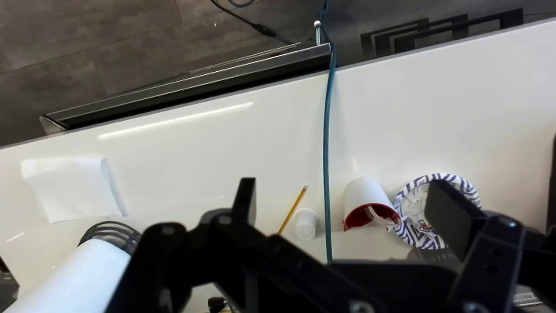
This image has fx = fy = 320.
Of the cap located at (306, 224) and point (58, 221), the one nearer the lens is the cap located at (306, 224).
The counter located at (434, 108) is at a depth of 20.7 inches.
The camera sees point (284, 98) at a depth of 21.4 inches.
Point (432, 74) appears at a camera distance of 20.0 inches.
